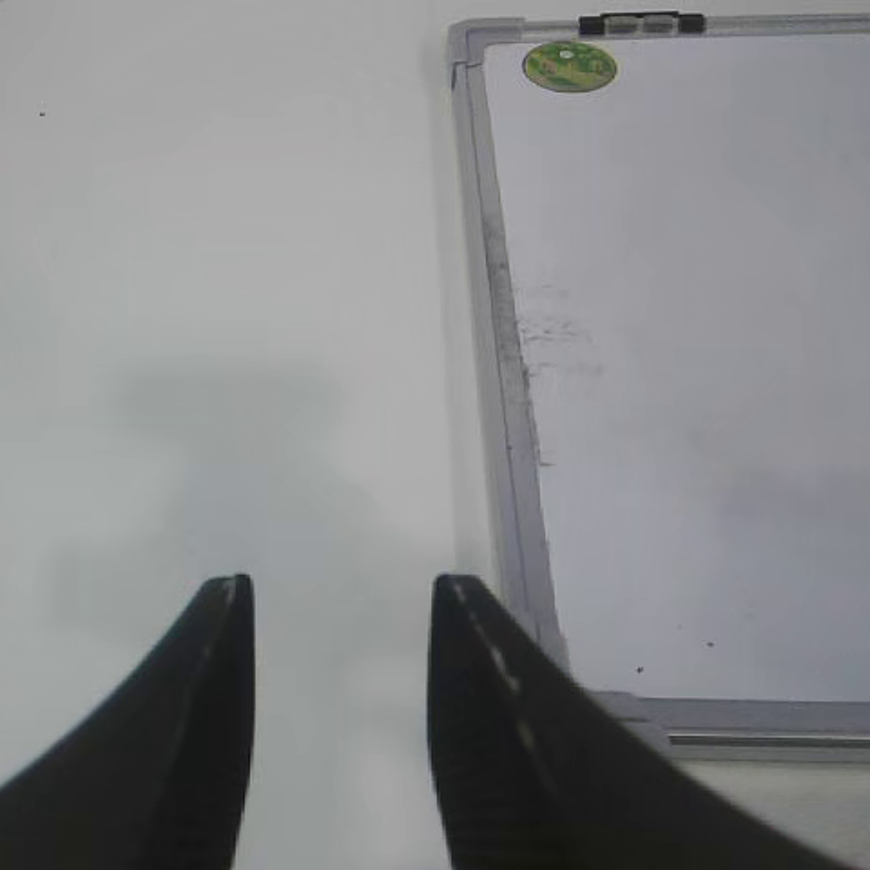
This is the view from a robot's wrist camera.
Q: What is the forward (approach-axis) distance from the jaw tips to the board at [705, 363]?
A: roughly 0.27 metres
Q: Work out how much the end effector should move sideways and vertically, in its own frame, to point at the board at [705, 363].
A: right by 0.16 metres and down by 0.05 metres
